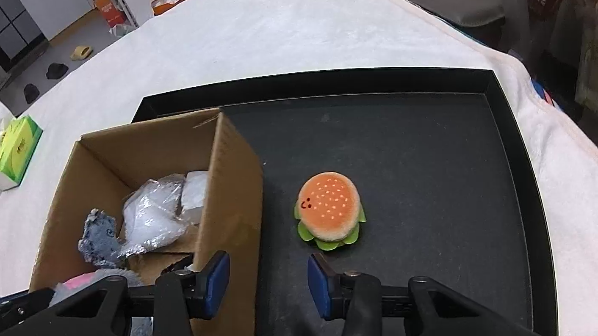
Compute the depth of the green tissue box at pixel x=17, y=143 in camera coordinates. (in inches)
17.7

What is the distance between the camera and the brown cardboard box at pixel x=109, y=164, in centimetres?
28.3

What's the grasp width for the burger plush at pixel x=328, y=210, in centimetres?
4.9

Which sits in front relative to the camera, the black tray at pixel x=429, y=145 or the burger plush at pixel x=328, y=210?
burger plush

